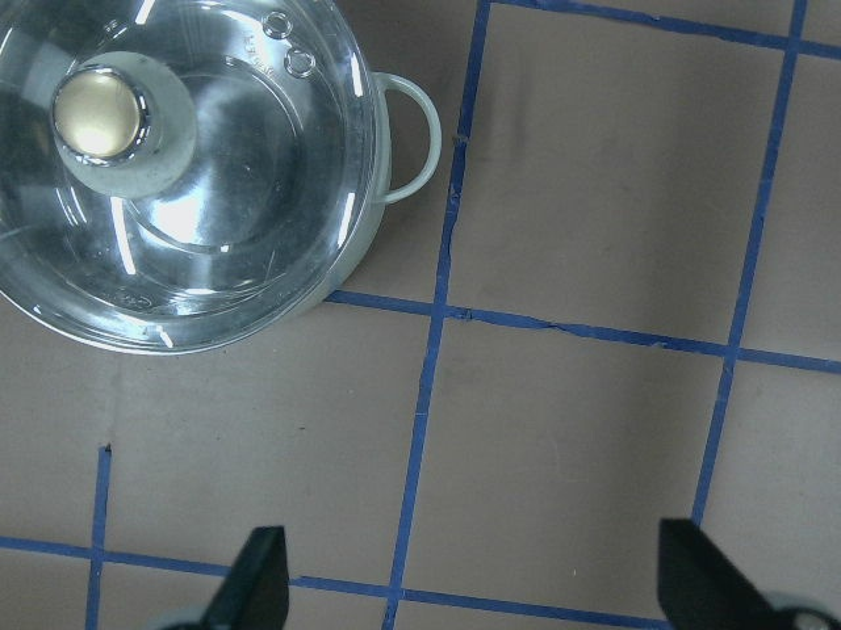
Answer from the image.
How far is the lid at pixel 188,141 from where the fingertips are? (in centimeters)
around 23cm

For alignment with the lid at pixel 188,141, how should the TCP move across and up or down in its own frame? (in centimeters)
left: 13cm and up: 13cm

